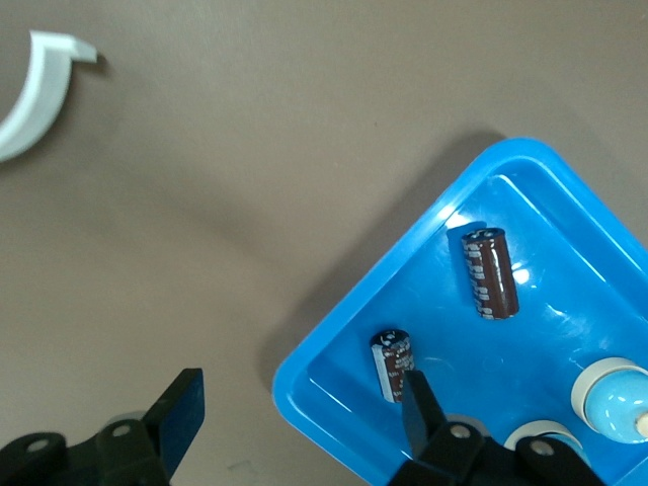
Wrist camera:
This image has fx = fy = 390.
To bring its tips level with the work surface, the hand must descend 13.8 cm.
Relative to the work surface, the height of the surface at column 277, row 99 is 0.0 cm.
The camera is 28.6 cm above the work surface.
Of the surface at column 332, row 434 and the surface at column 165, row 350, the surface at column 332, row 434 is higher.
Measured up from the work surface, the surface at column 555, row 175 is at 3.2 cm.
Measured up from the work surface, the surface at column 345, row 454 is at 3.2 cm.
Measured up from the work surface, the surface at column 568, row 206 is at 2.4 cm.
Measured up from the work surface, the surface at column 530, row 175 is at 1.7 cm.
